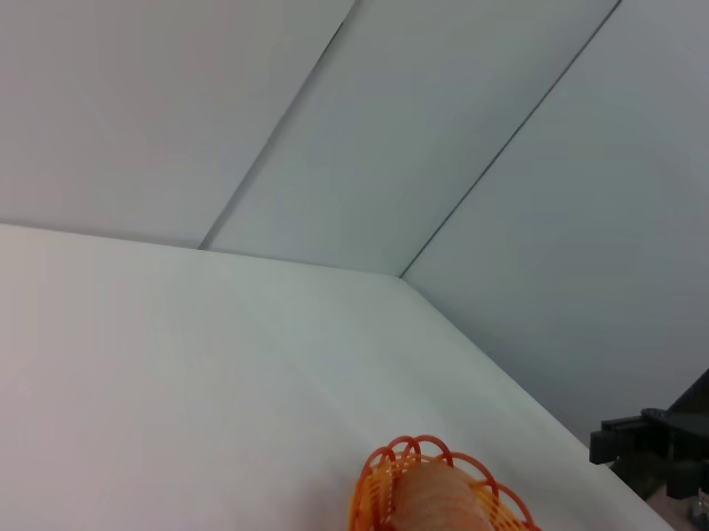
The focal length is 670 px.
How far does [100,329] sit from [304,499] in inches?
5.96

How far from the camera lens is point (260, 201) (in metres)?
0.585

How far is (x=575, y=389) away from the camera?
0.812 m

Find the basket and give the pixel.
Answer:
(377, 481)

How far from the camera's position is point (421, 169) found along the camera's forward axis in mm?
741

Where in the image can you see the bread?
[438, 503]

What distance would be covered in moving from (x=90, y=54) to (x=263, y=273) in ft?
0.889

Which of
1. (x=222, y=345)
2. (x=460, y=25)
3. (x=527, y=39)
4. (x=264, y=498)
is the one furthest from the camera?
(x=527, y=39)

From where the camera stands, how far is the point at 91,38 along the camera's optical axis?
378mm

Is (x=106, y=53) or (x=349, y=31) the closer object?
(x=106, y=53)

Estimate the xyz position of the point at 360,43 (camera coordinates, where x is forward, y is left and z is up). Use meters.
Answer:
(0.535, -0.011, 0.178)

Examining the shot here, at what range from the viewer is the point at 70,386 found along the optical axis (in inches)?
13.25

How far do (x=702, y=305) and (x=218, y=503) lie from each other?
616 mm

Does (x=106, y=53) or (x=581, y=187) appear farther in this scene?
(x=581, y=187)

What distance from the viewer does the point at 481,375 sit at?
0.770m

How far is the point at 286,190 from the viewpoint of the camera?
0.598 meters

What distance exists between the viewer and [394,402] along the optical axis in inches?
22.11

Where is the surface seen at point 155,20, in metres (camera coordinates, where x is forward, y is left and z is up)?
(0.397, 0.112, 0.145)

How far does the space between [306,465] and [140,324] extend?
134mm
